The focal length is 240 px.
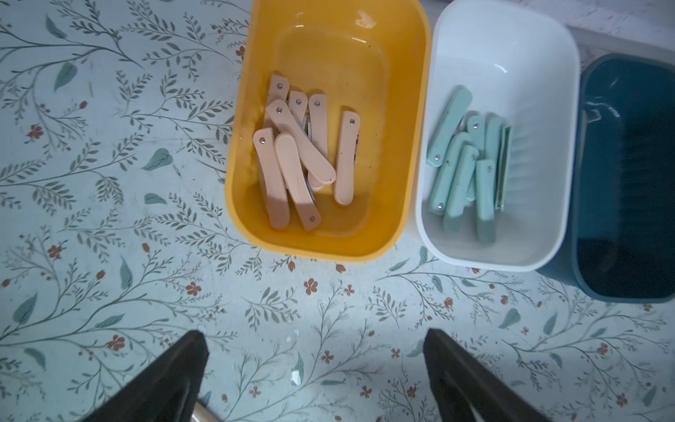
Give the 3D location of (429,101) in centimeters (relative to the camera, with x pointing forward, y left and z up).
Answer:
(21.8, -10.0, 9.3)

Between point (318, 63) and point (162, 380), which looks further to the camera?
point (318, 63)

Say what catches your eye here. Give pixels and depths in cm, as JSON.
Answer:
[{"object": "white box", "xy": [529, 54], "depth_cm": 26.8}, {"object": "yellow box", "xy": [416, 109], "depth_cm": 22.0}]

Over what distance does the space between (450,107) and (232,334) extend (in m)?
0.34

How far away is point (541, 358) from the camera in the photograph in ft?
0.98

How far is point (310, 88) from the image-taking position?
265 mm

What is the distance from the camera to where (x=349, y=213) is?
0.27 meters

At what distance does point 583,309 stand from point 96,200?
588 millimetres

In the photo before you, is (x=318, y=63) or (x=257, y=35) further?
(x=318, y=63)

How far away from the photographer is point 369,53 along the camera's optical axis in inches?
10.73

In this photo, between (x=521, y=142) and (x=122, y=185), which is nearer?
(x=122, y=185)

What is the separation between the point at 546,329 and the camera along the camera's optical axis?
0.979ft

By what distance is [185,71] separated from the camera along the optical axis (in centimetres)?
25.5

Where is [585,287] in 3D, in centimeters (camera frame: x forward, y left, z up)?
(24.2, -27.2, -7.5)

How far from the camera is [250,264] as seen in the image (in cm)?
26.2

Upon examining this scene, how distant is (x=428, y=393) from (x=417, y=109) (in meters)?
0.30

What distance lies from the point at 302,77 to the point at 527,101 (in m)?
0.27

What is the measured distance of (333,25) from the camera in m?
0.26
